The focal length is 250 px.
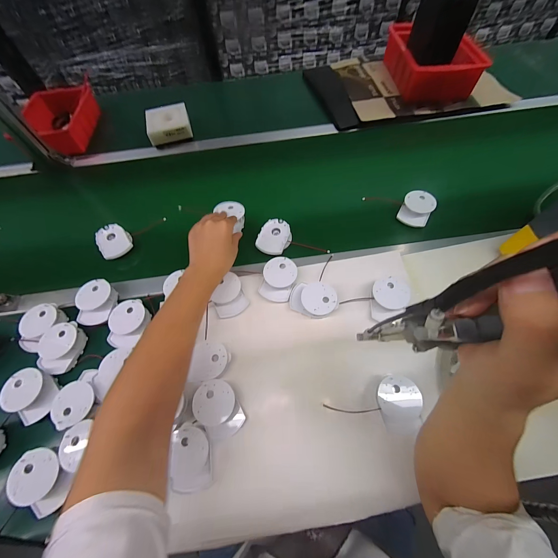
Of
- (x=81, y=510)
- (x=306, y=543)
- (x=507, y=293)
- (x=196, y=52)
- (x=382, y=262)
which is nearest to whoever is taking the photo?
(x=507, y=293)

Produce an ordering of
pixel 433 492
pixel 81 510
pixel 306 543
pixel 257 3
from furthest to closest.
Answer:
pixel 257 3, pixel 306 543, pixel 433 492, pixel 81 510

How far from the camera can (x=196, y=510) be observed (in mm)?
325

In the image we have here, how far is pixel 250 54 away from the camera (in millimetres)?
1720

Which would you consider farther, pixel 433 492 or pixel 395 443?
pixel 395 443

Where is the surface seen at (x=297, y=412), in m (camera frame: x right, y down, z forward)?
(0.030, 0.220, 0.420)

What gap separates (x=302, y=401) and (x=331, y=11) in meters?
2.231

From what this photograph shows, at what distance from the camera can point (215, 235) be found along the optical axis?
415 millimetres

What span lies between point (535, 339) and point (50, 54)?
2.525m

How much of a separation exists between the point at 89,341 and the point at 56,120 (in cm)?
80.7

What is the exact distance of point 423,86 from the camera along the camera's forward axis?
2.293 feet

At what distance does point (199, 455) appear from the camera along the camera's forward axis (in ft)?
1.171

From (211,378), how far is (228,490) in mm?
151

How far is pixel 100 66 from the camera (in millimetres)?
1595

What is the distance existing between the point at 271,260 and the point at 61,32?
2120mm

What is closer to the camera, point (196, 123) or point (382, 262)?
point (382, 262)

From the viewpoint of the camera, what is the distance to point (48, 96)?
0.789 m

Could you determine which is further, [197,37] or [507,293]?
[197,37]

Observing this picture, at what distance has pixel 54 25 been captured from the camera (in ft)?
4.872

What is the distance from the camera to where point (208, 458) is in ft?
1.187

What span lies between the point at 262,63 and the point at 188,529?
2.306 metres

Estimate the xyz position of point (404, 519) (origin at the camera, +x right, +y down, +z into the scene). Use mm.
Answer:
(215, 413, 438)

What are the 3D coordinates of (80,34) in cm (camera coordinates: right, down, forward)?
(-115.2, -142.0, 147.8)
